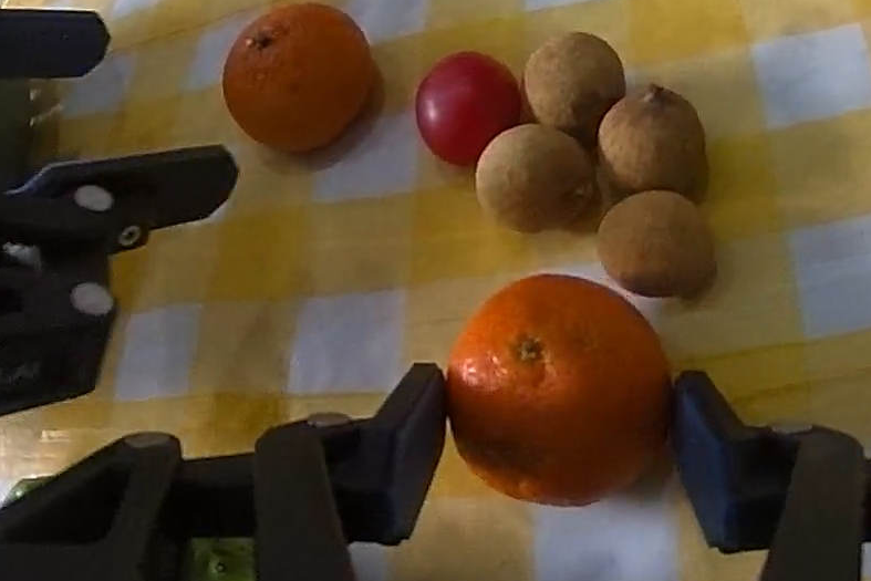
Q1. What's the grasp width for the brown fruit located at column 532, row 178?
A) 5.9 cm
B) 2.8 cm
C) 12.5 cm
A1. B) 2.8 cm

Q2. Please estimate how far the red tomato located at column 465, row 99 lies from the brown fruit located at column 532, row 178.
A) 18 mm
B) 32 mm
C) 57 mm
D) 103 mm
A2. B) 32 mm

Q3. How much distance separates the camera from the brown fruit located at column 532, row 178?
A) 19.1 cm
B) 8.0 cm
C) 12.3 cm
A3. A) 19.1 cm

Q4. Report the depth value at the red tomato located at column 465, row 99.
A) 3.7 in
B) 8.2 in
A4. B) 8.2 in

